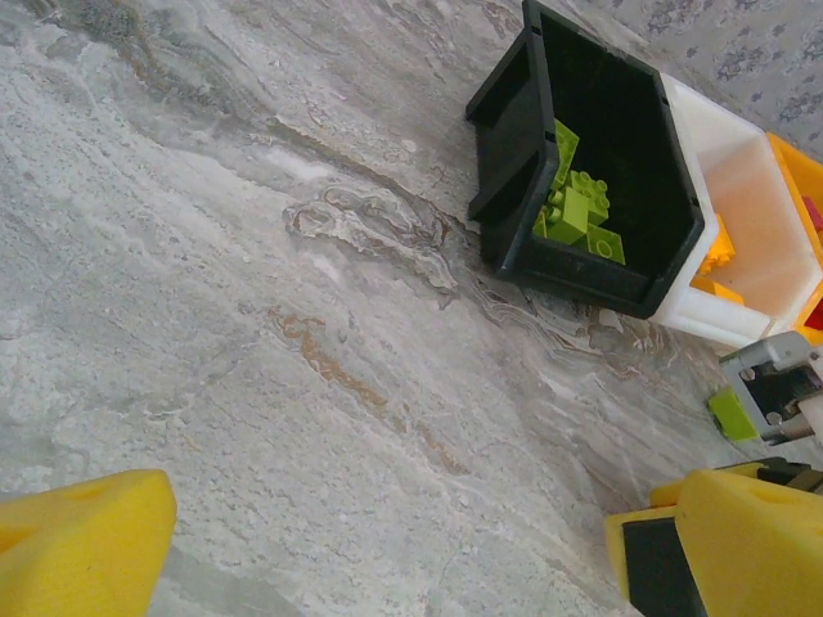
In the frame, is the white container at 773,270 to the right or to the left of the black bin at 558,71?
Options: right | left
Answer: right
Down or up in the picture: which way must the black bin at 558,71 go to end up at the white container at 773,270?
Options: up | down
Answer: down
